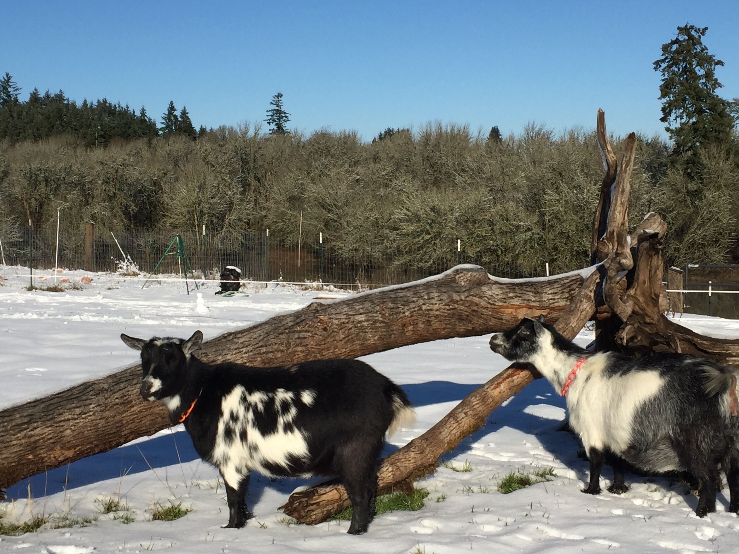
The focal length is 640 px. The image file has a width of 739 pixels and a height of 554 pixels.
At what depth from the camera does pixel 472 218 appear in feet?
105

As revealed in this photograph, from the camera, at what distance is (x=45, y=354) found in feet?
36.8

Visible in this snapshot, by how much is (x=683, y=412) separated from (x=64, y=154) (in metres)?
50.4

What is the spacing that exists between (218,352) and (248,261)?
2445 cm

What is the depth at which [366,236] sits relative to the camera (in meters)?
33.8

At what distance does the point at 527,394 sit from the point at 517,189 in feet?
88.8

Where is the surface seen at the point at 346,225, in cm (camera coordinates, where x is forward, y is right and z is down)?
(3525, -123, -282)

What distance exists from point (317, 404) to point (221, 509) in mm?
1370

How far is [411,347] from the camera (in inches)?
582

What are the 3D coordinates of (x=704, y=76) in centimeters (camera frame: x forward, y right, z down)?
(3559, 1851, -1106)

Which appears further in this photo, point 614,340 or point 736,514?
point 614,340

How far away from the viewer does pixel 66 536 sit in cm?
449

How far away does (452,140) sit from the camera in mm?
45500

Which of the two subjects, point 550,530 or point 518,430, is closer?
point 550,530

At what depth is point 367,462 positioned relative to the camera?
4797 millimetres

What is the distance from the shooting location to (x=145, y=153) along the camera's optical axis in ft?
163

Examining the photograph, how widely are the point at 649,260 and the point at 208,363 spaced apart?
14.6 feet

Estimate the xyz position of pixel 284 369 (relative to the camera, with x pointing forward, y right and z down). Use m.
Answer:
(5.10, -0.67, 0.74)

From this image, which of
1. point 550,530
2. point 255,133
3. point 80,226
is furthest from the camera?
point 255,133

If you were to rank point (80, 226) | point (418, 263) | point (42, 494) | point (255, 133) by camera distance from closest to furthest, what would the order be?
point (42, 494) → point (418, 263) → point (80, 226) → point (255, 133)

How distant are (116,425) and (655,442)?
4.46 metres

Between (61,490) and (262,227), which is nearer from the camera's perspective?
(61,490)

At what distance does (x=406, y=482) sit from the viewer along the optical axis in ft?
18.2
